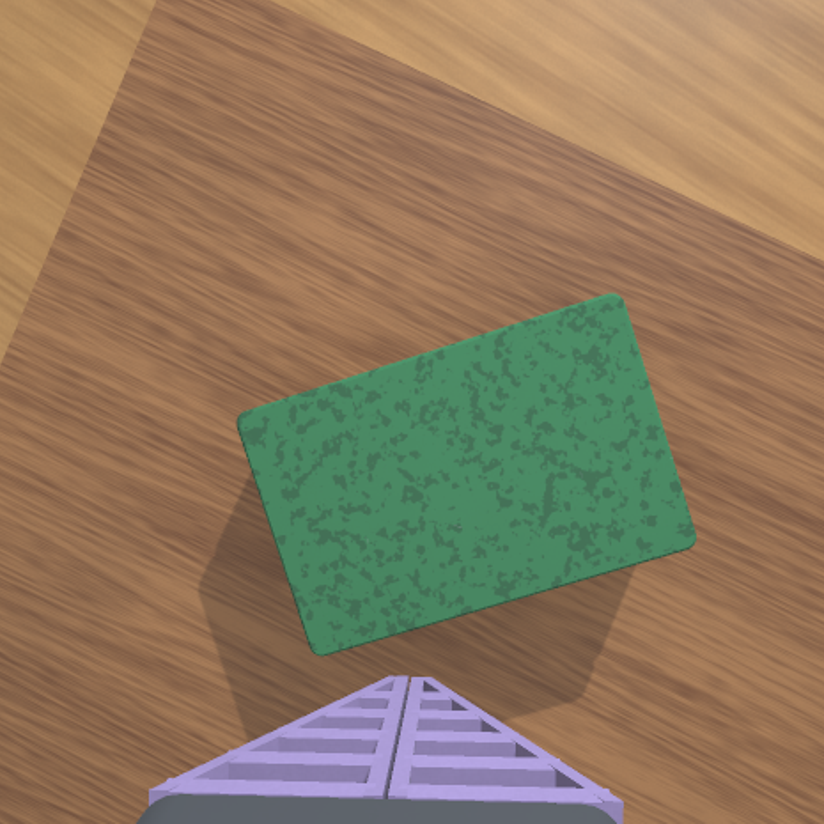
Between the sponge located at (468, 477) and the point at (250, 206), my fingertips are closest to the sponge located at (468, 477).
From the end effector fingertips to the point at (592, 614) it is 8.6 centimeters.
Straight-line range from the fingertips to the point at (46, 412): 16.4 centimeters.
